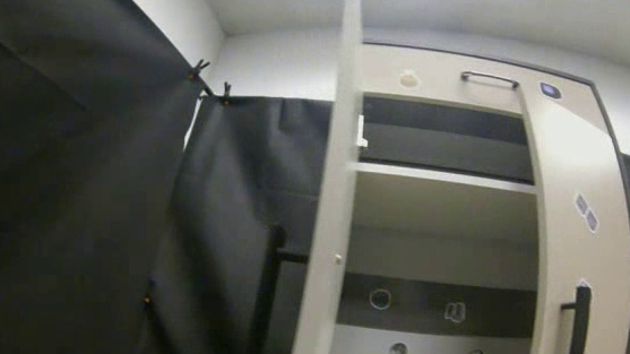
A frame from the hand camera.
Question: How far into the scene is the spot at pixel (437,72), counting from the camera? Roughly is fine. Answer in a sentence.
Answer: The depth is 70 cm.

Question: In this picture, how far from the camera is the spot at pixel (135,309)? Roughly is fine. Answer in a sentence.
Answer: It's about 88 cm away.

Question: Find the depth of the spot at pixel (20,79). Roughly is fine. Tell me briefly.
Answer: 61 cm from the camera.

